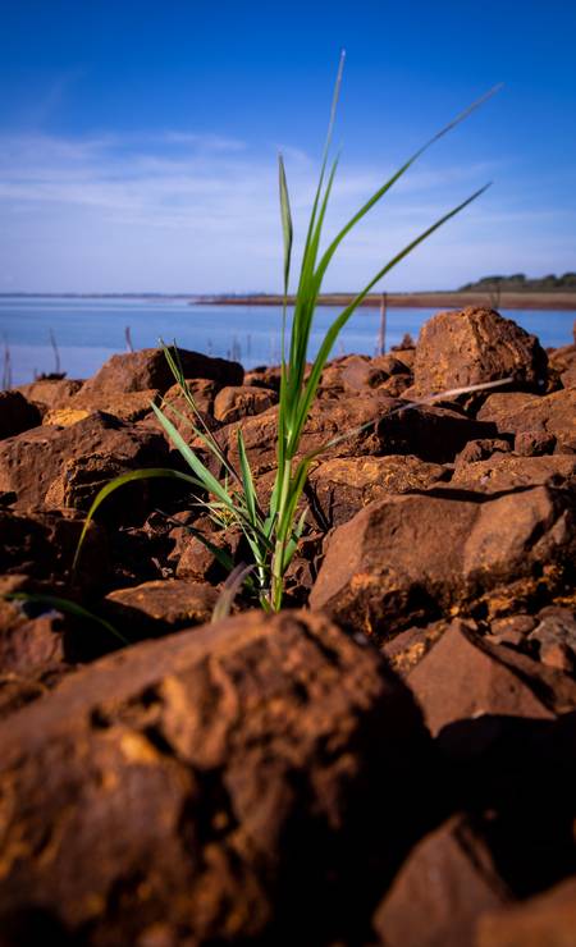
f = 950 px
Next: depth of the green grass blade at [352, 307] minus depth of pixel [90, 795]. Measure in cm. A rough figure will do.
23 cm
Next: depth of the green grass plant at [295, 392] minus depth of pixel [528, 786]. Measure in cm. A rough figure will do.
20 cm
Next: depth of pixel [530, 631] minus depth of pixel [545, 787]. Measure in cm. A rough figure will do.
19 cm
Please compute the straight-line distance between the green grass plant at [295, 392] and the green grass blade at [352, 307]. Measure in cm. A rough figure will do.
9 cm
Between pixel [528, 786] and pixel [530, 631], how far is it (cm)? A rough figure will do.
21 cm
